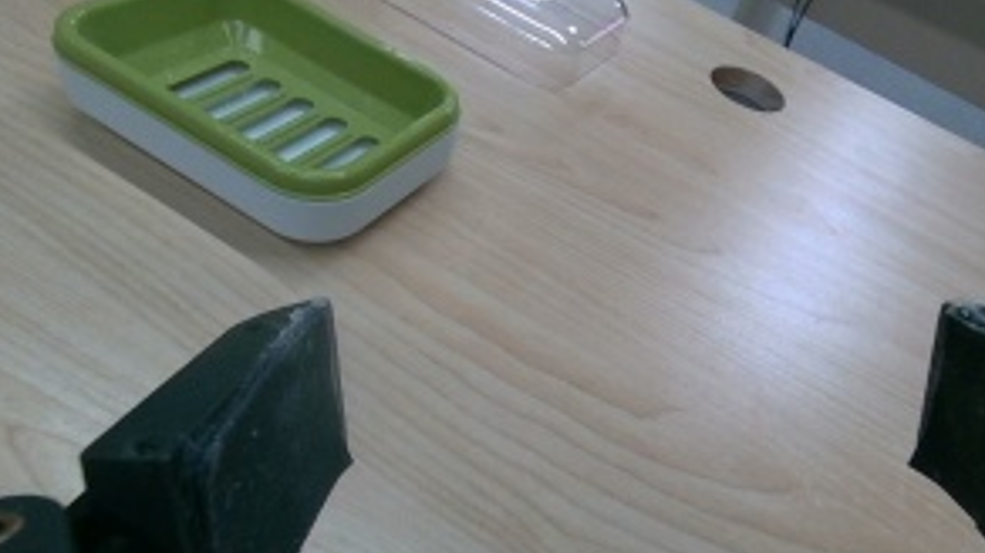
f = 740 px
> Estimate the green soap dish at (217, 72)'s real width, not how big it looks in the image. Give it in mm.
It's about 132 mm across.
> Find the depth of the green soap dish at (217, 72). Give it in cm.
About 30.3 cm.
